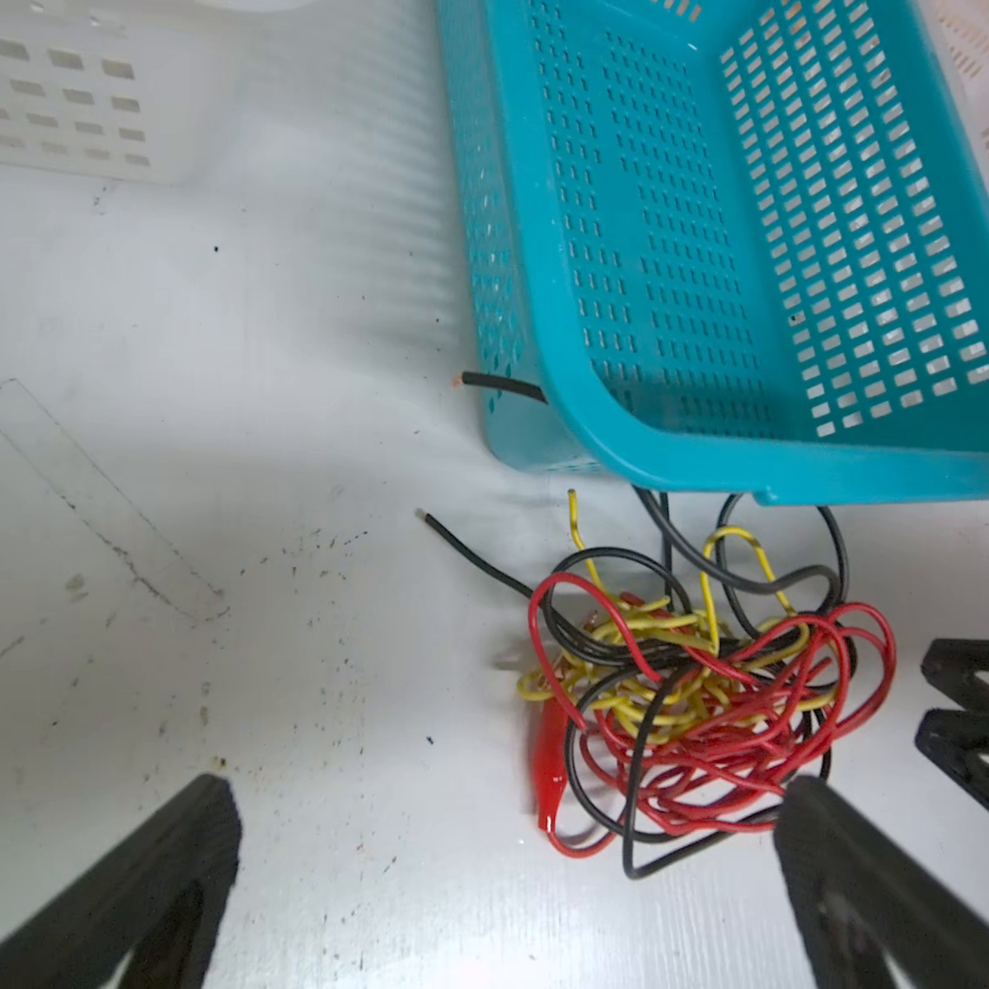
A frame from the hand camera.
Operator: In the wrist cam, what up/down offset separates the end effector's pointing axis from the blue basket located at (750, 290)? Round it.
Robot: It's 4 centimetres up.
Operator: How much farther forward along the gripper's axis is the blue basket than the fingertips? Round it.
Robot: 28 centimetres or so.
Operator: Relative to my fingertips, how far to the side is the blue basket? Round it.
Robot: My estimate is 15 centimetres right.
